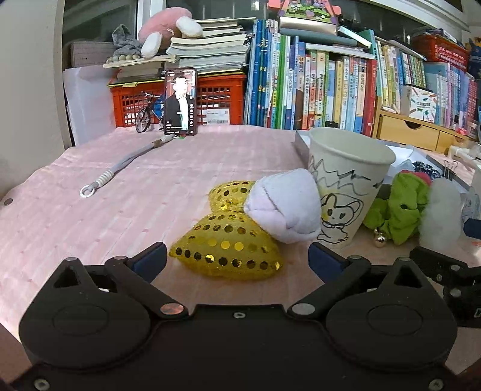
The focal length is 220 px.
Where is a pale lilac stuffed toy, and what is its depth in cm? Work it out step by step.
Pixel: (284, 206)
Edges: (244, 211), (320, 203)
Size in the image = sqrt((320 - 244)**2 + (211 - 203)**2) = 76 px
Actual size ~ 5.6 cm
Distance = focal length * actual size / size in the image = 220 * 5.6 / 76 = 16.2 cm
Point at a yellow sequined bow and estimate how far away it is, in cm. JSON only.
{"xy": [228, 244], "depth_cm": 14.4}
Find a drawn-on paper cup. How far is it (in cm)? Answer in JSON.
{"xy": [346, 186], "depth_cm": 14.7}
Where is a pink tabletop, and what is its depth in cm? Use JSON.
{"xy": [90, 217], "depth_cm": 20.8}
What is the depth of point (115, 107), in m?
0.543
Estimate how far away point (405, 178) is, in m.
0.167
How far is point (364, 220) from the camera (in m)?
0.188
